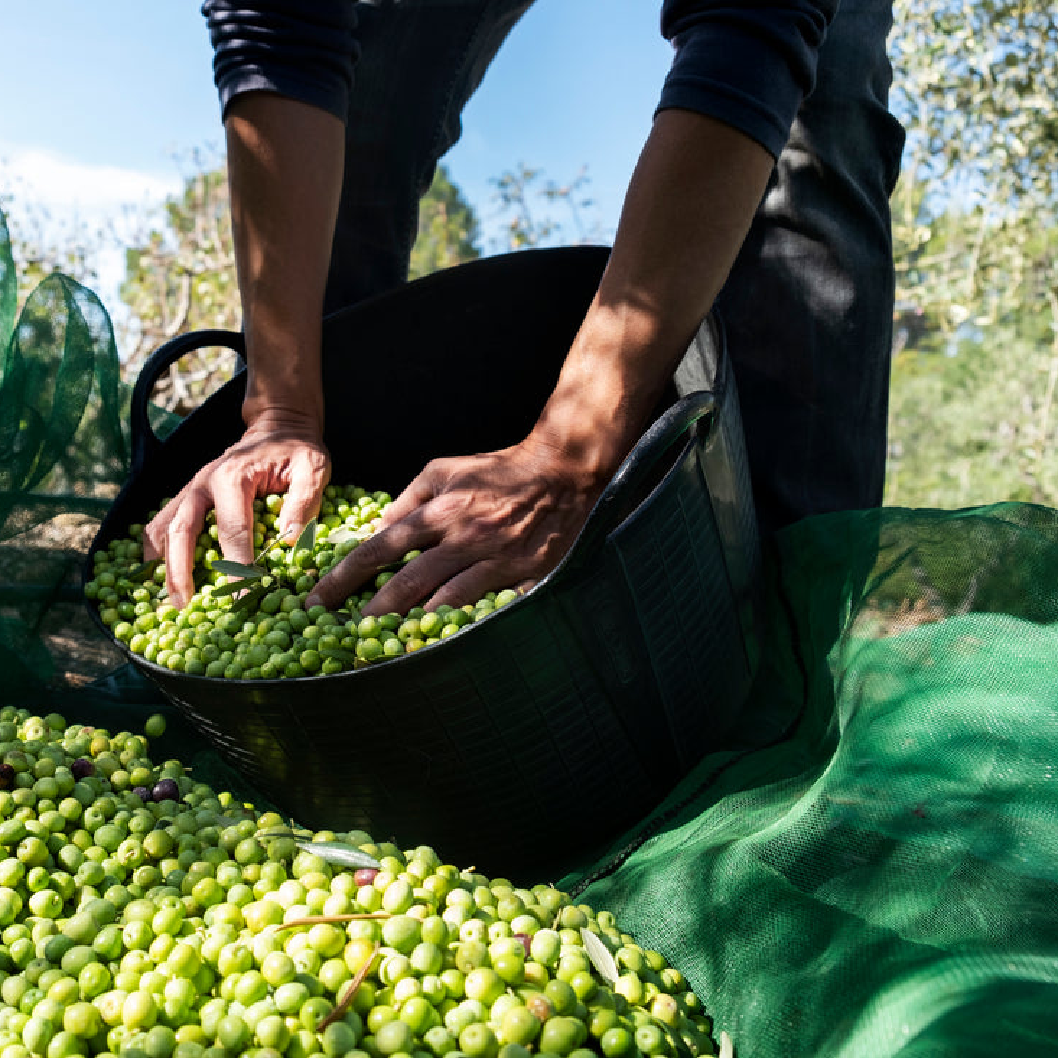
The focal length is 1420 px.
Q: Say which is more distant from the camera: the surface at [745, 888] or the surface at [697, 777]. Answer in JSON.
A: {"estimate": "surface at [697, 777]"}
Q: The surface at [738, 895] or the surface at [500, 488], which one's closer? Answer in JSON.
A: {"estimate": "surface at [738, 895]"}
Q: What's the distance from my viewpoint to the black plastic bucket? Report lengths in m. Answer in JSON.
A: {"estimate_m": 0.794}
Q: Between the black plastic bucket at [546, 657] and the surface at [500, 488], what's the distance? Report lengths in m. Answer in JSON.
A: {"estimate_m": 0.135}
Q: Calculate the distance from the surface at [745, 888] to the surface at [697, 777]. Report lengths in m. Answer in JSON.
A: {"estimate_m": 0.176}
